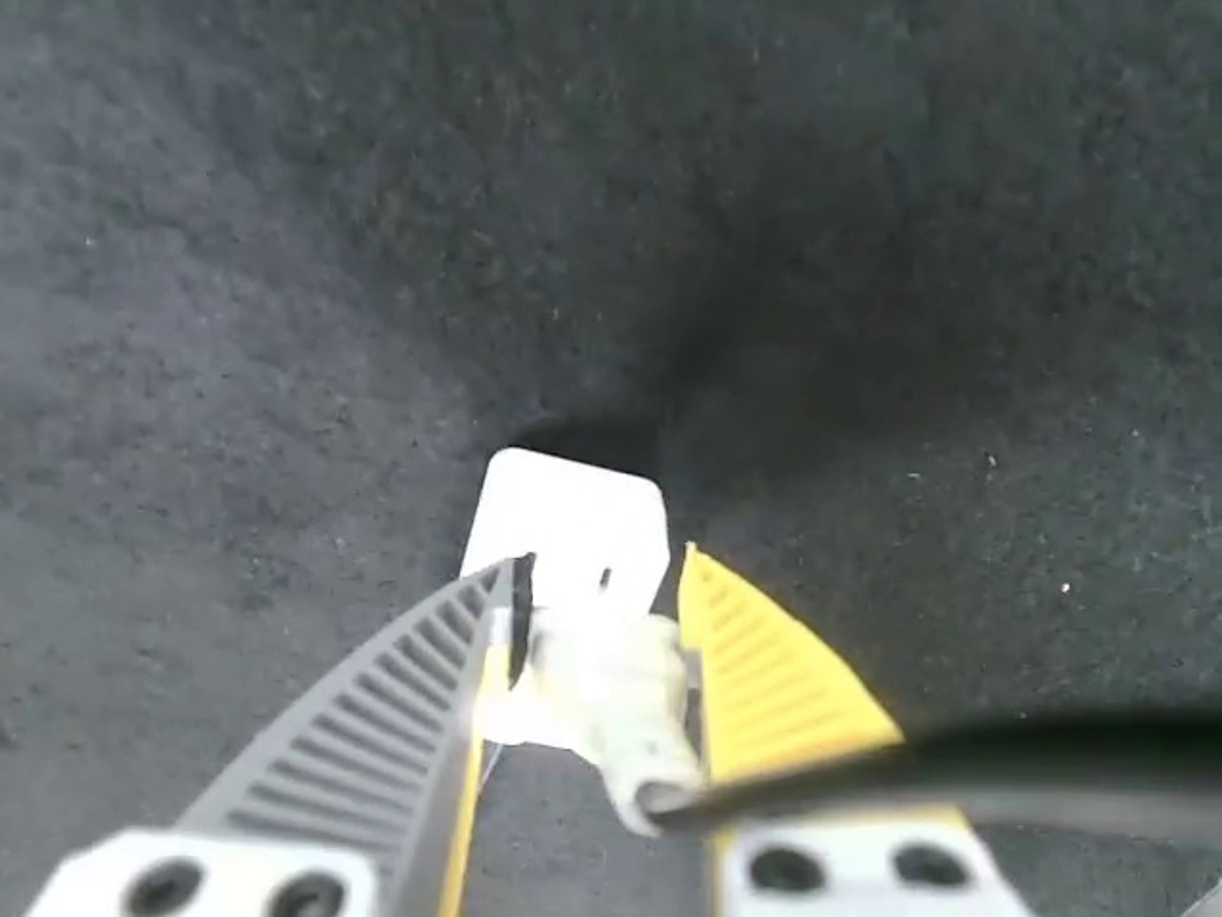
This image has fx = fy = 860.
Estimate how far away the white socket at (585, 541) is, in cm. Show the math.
Physical size ≈ 3.2 cm
Edge pixels: (476, 514), (668, 562)
Size in the image = √((668 - 476)² + (562 - 514)²) = 198 px
Distance from the camera = focal length × physical size / size in the image = 860 × 3.2 / 198 = 13.9 cm
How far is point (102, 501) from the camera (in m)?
0.15
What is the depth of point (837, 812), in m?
0.07
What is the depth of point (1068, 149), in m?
0.12
